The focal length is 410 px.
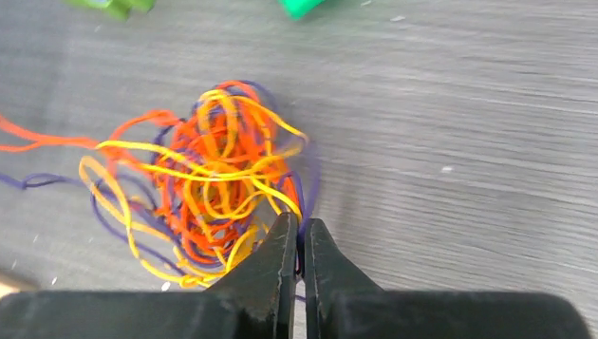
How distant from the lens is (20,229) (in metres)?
0.277

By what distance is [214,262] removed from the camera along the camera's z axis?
21.1 centimetres

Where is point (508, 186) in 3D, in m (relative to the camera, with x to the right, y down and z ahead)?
(0.106, 0.009, 0.204)

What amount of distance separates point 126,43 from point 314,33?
0.131 meters

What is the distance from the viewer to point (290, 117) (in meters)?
0.241

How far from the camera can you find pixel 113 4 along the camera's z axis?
0.271m

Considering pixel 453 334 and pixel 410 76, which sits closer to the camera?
pixel 453 334

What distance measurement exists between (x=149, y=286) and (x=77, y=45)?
17.7 centimetres

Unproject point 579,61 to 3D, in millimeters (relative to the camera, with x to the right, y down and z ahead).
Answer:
(143, -55, 205)

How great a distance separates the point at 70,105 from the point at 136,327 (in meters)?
0.295

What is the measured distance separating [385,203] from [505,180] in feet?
0.200

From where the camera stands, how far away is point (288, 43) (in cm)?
25.0

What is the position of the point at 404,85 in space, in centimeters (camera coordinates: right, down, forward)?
(5.9, -4.6, 22.6)

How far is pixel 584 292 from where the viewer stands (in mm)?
187

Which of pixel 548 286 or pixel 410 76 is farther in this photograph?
pixel 410 76

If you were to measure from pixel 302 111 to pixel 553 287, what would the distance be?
0.517 feet

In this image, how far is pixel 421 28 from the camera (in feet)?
0.754

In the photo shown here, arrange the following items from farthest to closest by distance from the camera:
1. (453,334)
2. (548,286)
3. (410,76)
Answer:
(410,76), (548,286), (453,334)

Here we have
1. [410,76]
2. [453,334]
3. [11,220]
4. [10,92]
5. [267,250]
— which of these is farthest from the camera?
[10,92]

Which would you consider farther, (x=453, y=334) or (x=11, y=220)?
(x=11, y=220)

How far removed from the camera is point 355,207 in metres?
0.222

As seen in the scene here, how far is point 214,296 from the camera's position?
0.116ft

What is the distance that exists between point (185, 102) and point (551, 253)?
221mm
